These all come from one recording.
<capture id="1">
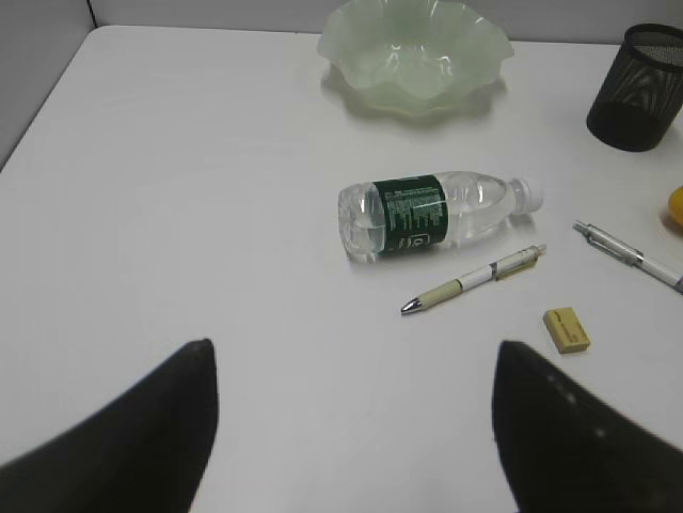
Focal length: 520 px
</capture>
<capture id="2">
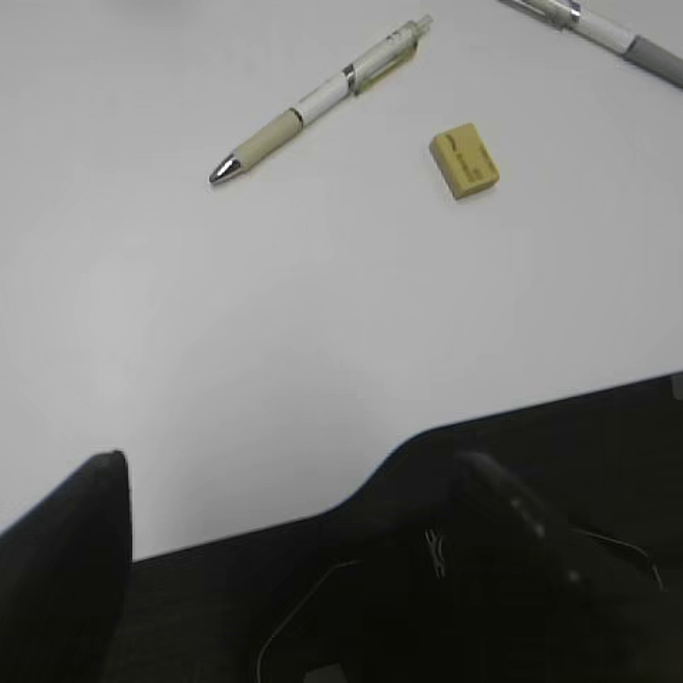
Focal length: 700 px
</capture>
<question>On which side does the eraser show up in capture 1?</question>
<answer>Right.</answer>
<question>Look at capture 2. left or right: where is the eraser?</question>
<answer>Right.</answer>
